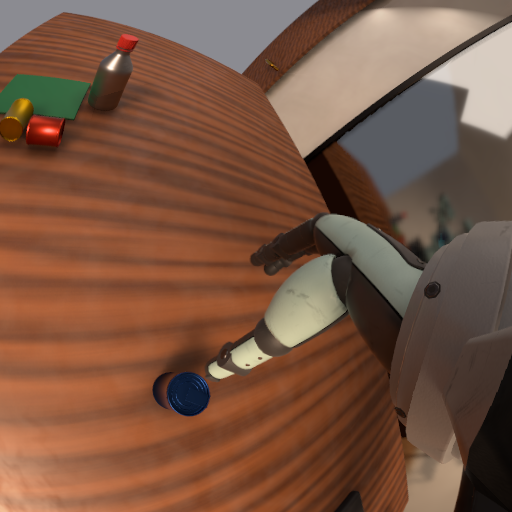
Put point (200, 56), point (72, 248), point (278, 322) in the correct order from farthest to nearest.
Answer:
point (200, 56) → point (72, 248) → point (278, 322)

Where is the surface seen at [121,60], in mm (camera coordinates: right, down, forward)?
(-216, -314, 238)

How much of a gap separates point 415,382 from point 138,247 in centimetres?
29.6

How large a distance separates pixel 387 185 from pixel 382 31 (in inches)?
38.32

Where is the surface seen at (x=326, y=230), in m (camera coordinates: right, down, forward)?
(0.030, -0.011, 0.097)

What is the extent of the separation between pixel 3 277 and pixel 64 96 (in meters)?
0.336

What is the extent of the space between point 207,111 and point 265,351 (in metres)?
0.616

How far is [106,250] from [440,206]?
92.0cm

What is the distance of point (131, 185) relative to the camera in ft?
0.966

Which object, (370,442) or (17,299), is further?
(370,442)

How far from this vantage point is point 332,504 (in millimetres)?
242

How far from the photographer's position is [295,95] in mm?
1179

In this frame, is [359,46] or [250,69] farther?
[250,69]

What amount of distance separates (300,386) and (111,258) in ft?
1.097

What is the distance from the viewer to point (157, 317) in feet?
0.811

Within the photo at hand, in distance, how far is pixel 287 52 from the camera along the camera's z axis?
44.68 inches

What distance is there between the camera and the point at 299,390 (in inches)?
13.05

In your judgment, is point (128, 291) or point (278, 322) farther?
point (128, 291)

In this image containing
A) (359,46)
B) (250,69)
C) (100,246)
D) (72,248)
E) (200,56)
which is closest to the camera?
(72,248)

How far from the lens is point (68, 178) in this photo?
8.98 inches

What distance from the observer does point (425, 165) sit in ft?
2.147

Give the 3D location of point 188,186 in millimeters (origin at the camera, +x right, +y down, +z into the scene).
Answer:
(-113, -116, 369)

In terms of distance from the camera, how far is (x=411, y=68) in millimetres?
668
